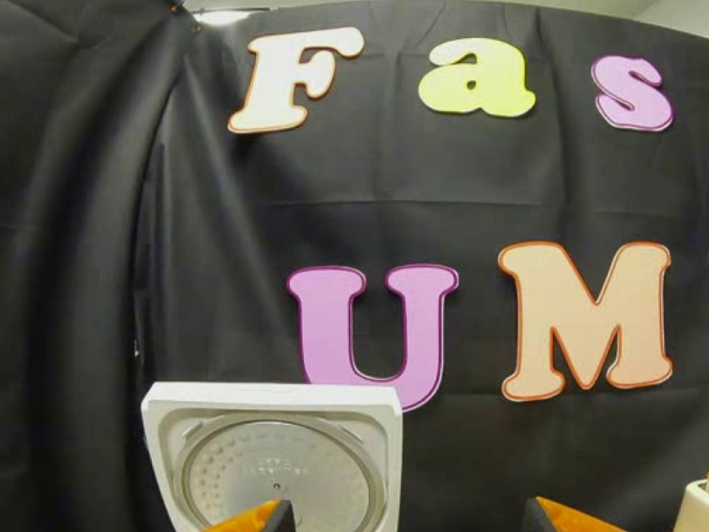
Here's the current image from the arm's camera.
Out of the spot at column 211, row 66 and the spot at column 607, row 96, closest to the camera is the spot at column 607, row 96.
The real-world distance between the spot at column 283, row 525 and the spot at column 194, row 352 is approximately 0.712 m.
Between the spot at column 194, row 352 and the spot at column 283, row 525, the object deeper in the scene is the spot at column 194, row 352.
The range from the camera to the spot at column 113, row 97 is 0.752 m.
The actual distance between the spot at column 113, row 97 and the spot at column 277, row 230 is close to 0.474 m.
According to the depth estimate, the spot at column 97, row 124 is 0.712 m from the camera.
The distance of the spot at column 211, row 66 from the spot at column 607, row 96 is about 0.907 m.
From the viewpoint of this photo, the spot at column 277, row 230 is 0.825 m away.
